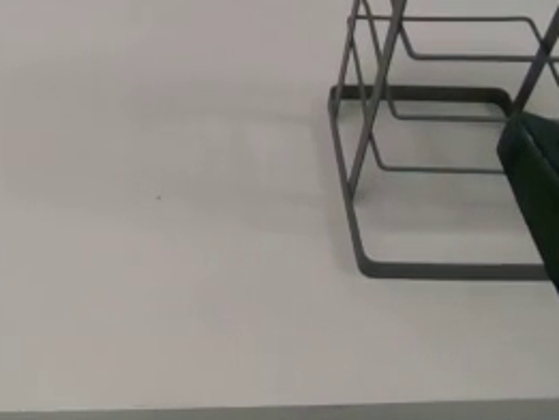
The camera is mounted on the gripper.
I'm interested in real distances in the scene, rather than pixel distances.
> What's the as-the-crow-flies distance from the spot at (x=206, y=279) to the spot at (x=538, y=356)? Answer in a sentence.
Taking depth into account, the spot at (x=206, y=279) and the spot at (x=538, y=356) are 153 millimetres apart.
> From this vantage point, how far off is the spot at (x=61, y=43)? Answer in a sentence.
Judging by eye, the spot at (x=61, y=43) is 472 millimetres from the camera.
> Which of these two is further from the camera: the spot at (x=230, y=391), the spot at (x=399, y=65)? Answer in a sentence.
Checking the spot at (x=230, y=391) against the spot at (x=399, y=65), the farther from the camera turns out to be the spot at (x=399, y=65).
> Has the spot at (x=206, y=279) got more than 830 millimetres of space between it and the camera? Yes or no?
No.
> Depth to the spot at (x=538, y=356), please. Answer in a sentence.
The distance from the camera to the spot at (x=538, y=356) is 326 millimetres.
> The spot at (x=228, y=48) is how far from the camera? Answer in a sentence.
The spot at (x=228, y=48) lies at roughly 482 millimetres from the camera.
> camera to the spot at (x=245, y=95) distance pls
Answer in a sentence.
Along the camera's viewing axis, the spot at (x=245, y=95) is 445 millimetres out.
